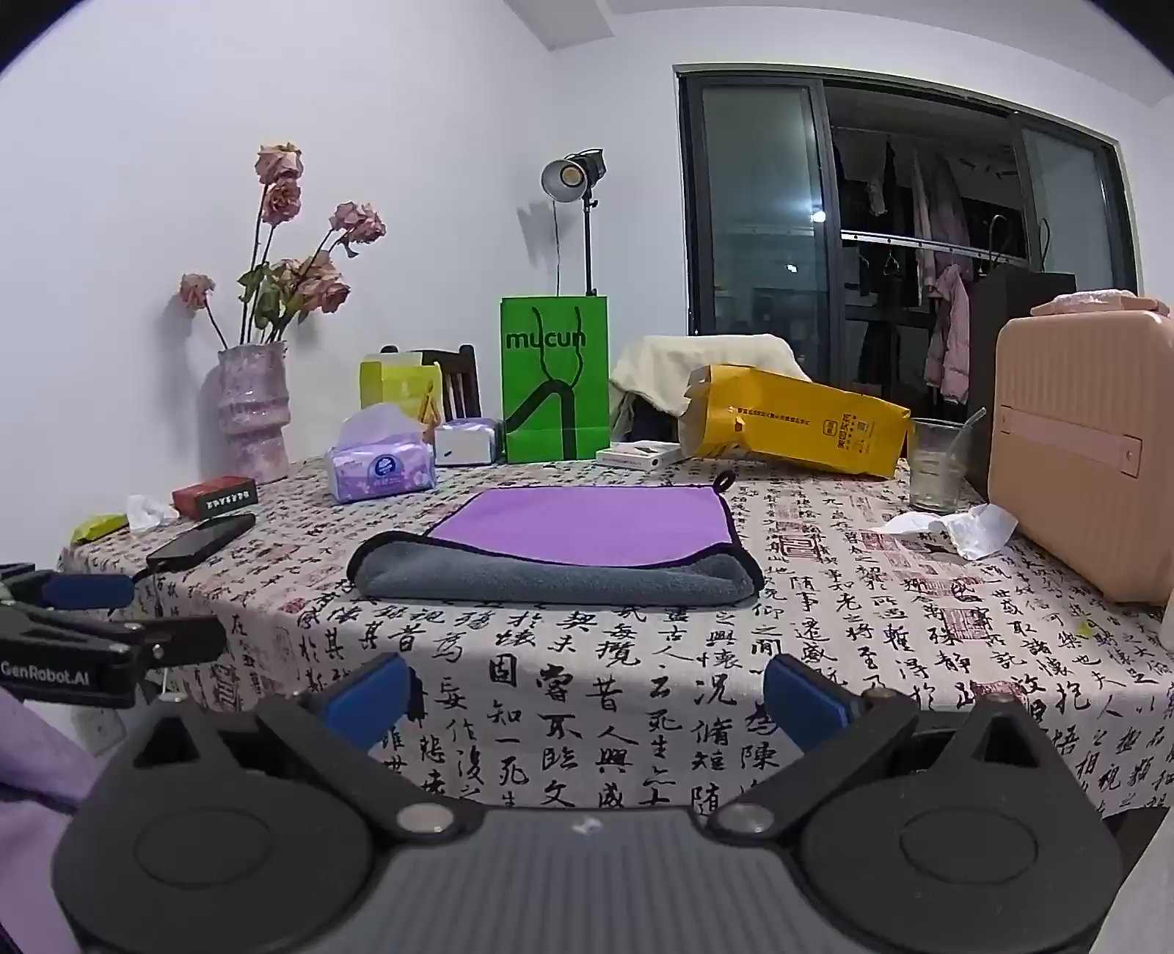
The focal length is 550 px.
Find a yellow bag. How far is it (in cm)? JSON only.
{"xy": [760, 412], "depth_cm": 69.5}
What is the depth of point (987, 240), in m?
2.580
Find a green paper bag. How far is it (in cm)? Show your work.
Pixel: (552, 339)
Edges: (502, 380), (607, 377)
Span in pixels = √((607 - 502)² + (380 - 377)²) = 105 px
True span ≈ 17.2 cm
Depth = focal length × true span / span in pixels = 550 × 17.2 / 105 = 90.1 cm
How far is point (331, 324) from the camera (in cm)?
107.4
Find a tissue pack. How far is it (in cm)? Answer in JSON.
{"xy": [381, 455], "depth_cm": 66.6}
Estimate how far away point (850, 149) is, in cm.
263.6
